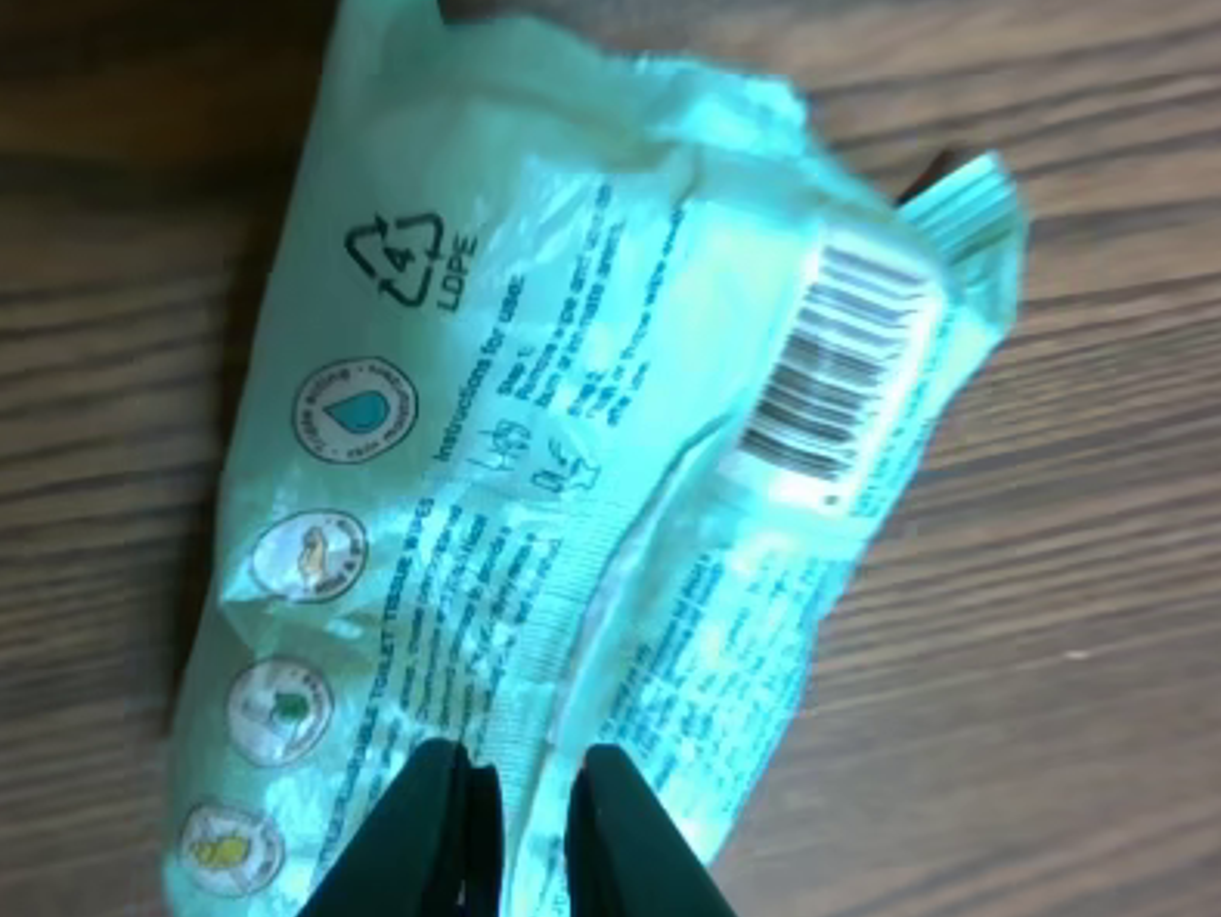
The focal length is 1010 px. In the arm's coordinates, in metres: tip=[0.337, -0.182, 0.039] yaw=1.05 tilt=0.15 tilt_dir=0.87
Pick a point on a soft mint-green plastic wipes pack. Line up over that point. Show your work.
Soft mint-green plastic wipes pack: pixel (621, 345)
Spot straight below the gripper: (489, 646)
Error right in the picture ≈ 0.013 m
Error up in the picture ≈ 0.035 m
Picture right, in the arm's axes = (cos(yaw), sin(yaw)) = (cos(1.05), sin(1.05)) = (0.498, 0.867)
Picture up, in the arm's axes = (-sin(yaw), cos(yaw)) = (-0.867, 0.498)
Move = error right × picture right + error up × picture up = 0.013 × (0.498, 0.867) + 0.035 × (-0.867, 0.498) = (-0.024, 0.029) m
Goal = tip + move = (0.337, -0.182) + (-0.024, 0.029) = (0.313, -0.153) m
Distance to move = √((-0.024)² + 0.029²) = 0.038 m
Already lined up (within 0.02 m)? 0.038 ≥ 0.02, so no
